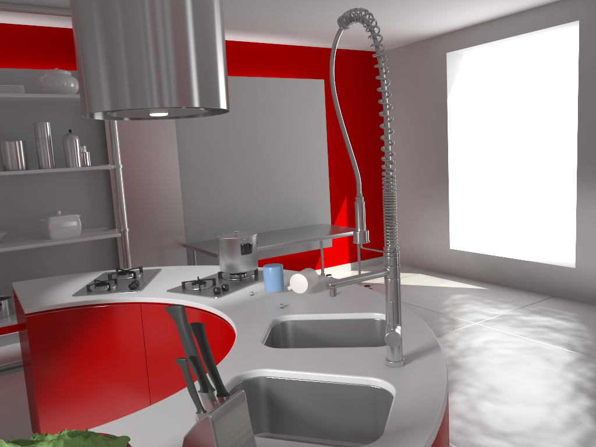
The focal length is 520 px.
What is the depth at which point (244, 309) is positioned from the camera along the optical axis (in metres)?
1.91

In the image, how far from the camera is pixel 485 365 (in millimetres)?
3370

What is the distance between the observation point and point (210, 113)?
102 inches

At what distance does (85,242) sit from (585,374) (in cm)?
378

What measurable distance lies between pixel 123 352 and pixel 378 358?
1280 mm

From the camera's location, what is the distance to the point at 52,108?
13.4 ft

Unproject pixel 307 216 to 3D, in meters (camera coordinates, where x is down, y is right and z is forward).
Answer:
(-0.07, 0.10, 5.49)

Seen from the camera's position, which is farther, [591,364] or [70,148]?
[70,148]

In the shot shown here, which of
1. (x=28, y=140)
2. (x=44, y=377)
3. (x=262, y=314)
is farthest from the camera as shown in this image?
(x=28, y=140)

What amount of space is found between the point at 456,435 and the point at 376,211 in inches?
158

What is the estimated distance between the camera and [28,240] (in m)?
3.76

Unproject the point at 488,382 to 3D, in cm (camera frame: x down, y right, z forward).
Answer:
(96, 116, 314)

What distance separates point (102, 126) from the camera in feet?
14.1

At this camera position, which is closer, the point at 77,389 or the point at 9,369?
the point at 77,389

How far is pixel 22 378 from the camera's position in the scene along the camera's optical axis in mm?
3600

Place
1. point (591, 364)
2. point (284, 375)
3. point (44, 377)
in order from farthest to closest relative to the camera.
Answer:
1. point (591, 364)
2. point (44, 377)
3. point (284, 375)

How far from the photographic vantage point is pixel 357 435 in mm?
1308

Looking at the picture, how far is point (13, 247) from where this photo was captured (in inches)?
138

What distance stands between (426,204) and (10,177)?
4181 millimetres

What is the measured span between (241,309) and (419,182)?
4455 millimetres

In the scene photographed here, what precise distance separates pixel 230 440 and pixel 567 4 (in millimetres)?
4782

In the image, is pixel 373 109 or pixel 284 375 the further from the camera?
pixel 373 109

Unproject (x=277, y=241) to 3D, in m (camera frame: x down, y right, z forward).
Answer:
(0.16, -0.18, 4.54)
